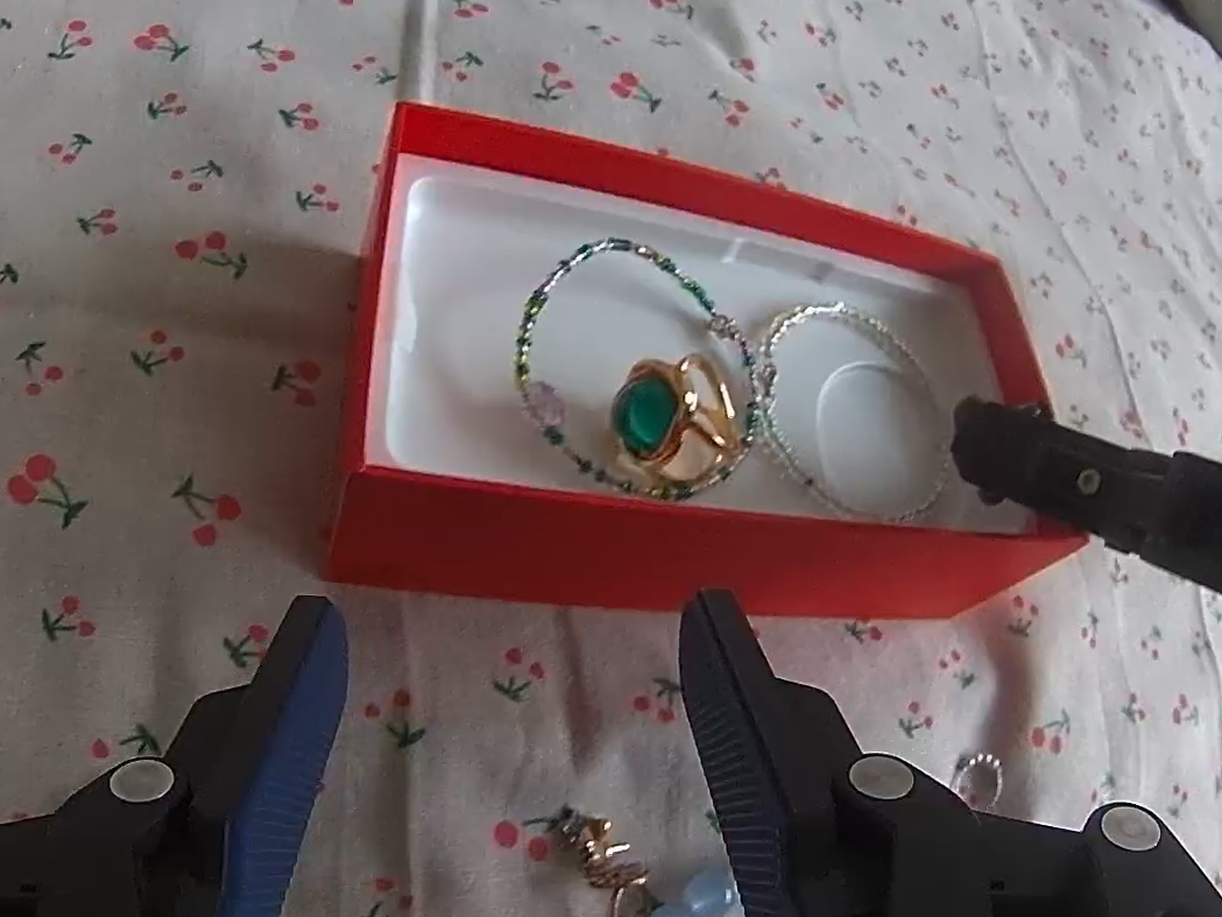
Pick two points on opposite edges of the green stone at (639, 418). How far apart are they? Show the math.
Actual size ≈ 1.5 cm
Opposite edges: (619, 439), (671, 386)
Size in the image = √((671 - 619)² + (439 - 386)²) = 74 px
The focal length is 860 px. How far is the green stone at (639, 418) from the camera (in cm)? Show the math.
Distance from the camera = focal length × actual size / size in the image = 860 × 1.5 / 74 = 17.4 cm
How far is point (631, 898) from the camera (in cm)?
16.0
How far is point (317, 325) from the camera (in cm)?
21.1
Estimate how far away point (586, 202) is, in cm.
20.4
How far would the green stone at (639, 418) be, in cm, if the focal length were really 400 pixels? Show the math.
Distance from the camera = focal length × actual size / size in the image = 400 × 1.5 / 74 = 8.1 cm
